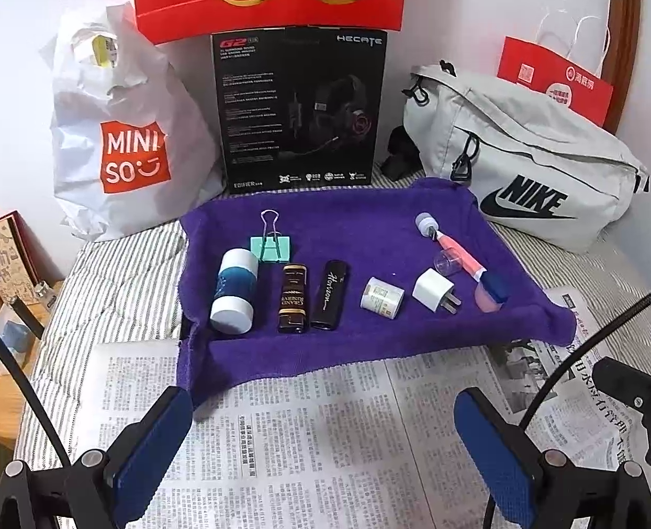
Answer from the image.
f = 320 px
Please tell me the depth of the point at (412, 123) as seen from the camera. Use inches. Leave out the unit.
17.2
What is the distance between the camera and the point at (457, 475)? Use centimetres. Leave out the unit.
18.0
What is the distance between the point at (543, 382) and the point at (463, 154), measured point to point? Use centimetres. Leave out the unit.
27.6
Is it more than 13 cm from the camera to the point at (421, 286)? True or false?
True.
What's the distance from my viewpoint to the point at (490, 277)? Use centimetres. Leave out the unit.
28.1
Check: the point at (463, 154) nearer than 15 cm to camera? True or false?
False.
